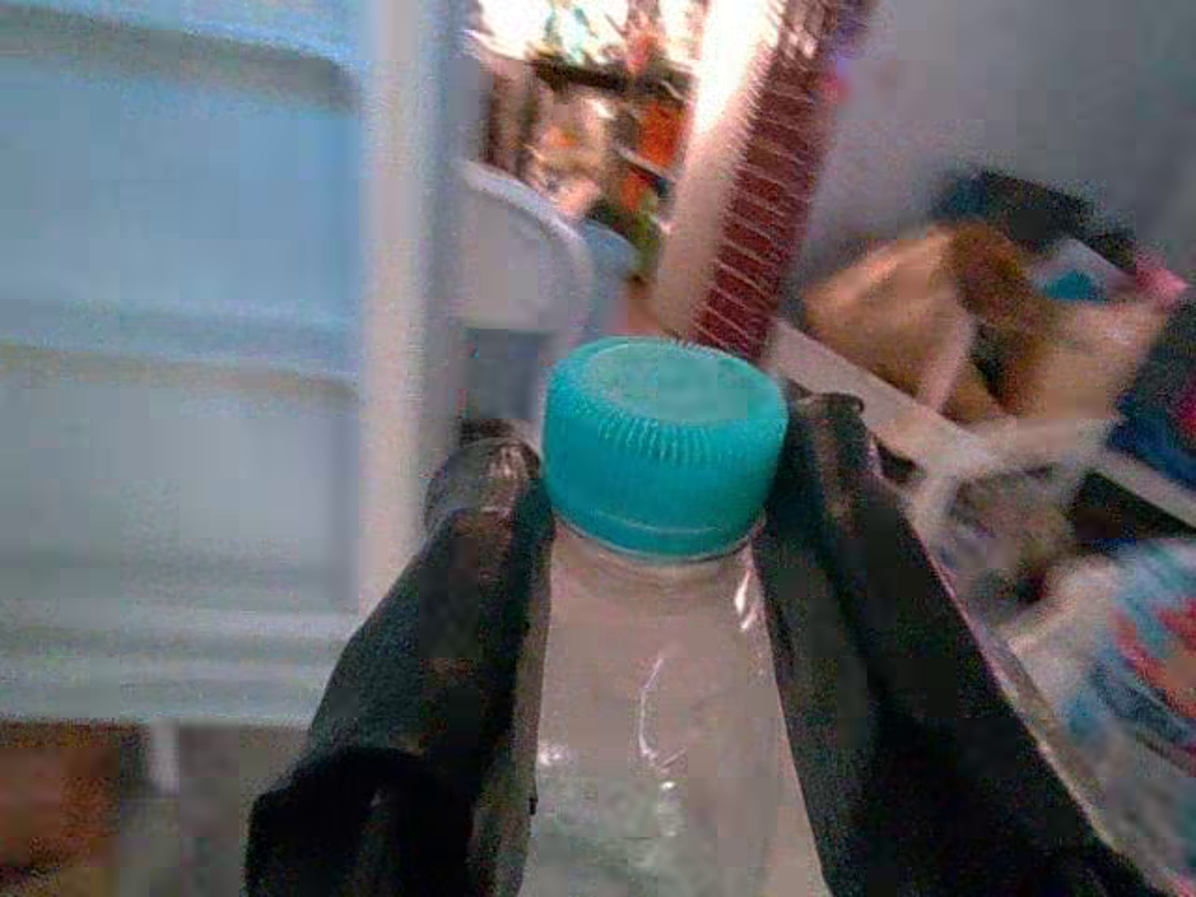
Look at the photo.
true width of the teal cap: 2.7 cm
